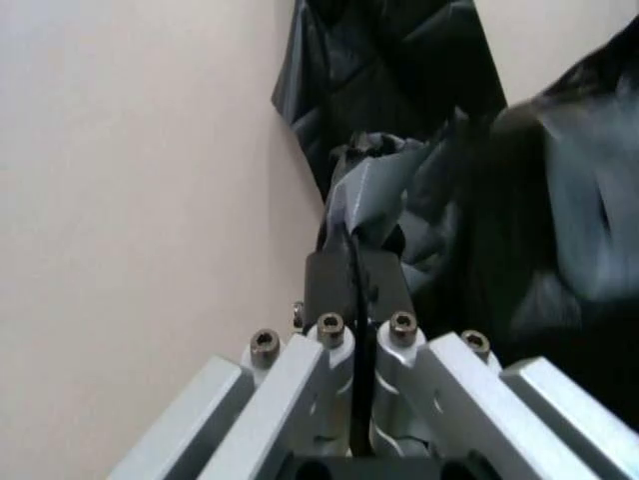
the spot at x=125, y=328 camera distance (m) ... 0.37
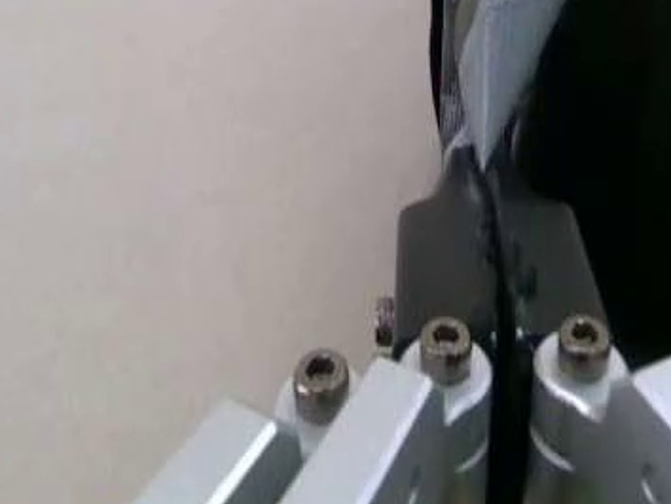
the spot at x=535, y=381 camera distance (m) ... 0.09
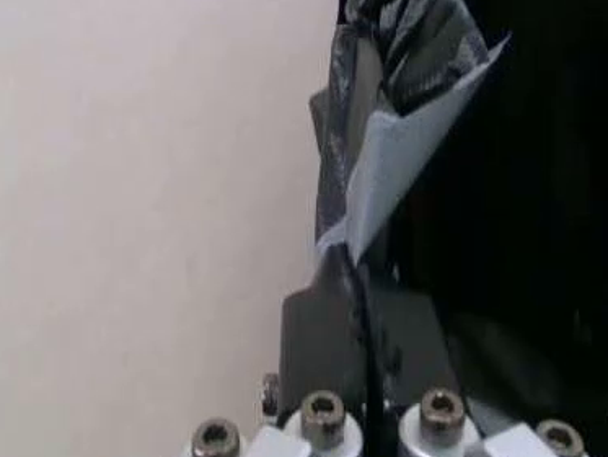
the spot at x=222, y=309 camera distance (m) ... 0.33
